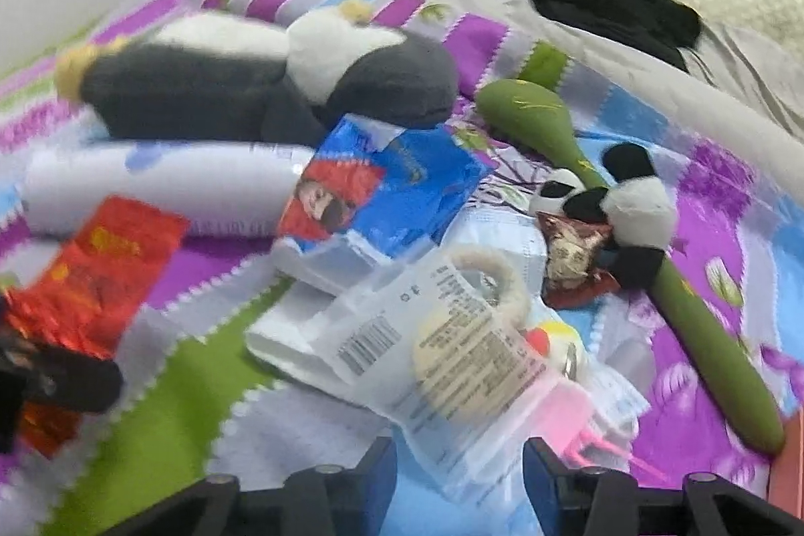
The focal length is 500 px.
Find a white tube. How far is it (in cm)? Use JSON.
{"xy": [234, 190], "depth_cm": 26.7}
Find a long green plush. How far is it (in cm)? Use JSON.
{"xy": [523, 111], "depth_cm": 45.3}
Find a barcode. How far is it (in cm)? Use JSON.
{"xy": [359, 353], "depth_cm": 20.3}
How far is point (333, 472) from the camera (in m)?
0.108
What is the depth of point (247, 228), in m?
0.284
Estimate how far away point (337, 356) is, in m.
0.202
